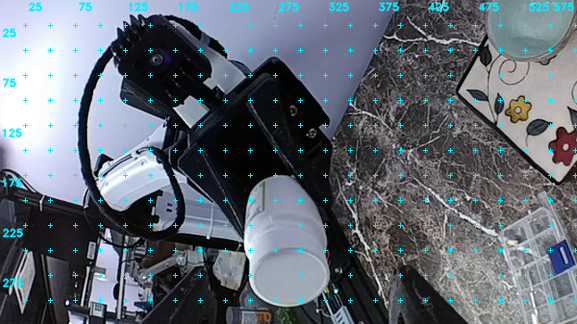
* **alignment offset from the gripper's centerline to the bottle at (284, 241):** Left: 6 millimeters and up: 2 millimeters.
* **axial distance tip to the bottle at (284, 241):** 17 millimeters.
